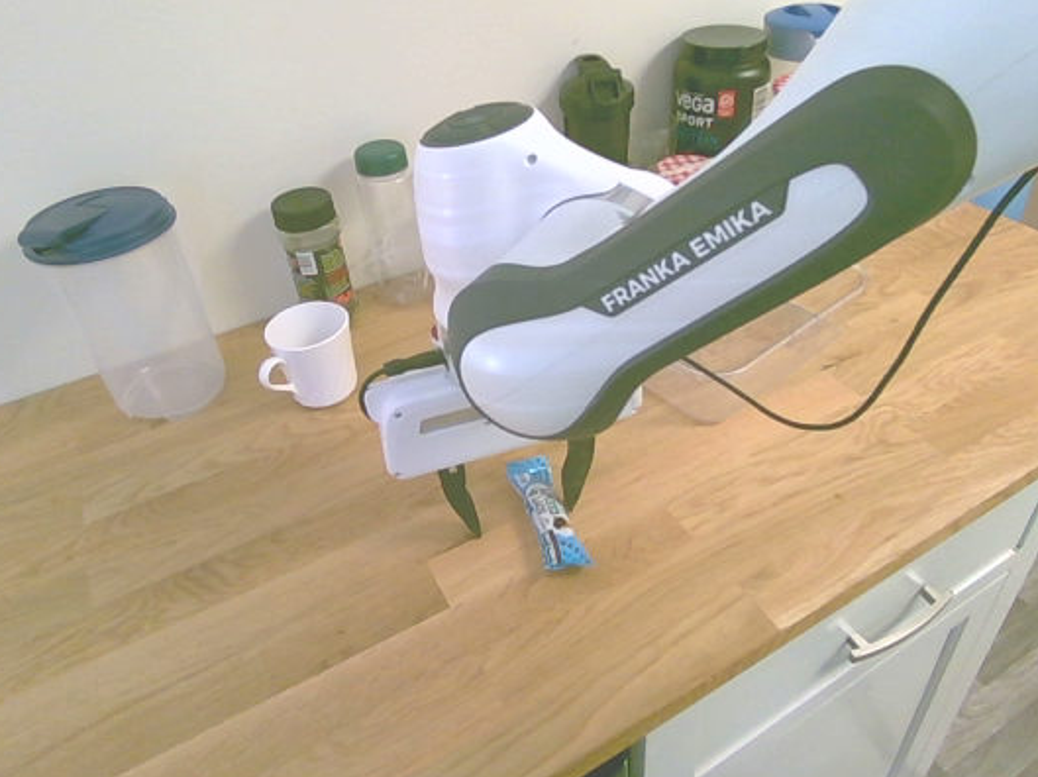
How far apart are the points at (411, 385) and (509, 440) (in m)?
0.09
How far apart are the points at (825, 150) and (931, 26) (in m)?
0.05
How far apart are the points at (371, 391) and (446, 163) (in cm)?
17.8
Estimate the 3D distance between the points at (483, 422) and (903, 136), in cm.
36.2
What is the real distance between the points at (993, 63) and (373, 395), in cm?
40.2
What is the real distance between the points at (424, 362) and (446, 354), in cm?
2.0
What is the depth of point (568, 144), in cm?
43.4
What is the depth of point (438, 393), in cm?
52.7
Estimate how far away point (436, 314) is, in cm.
50.3
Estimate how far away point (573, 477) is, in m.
0.63
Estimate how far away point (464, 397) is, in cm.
53.4
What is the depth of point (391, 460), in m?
0.55
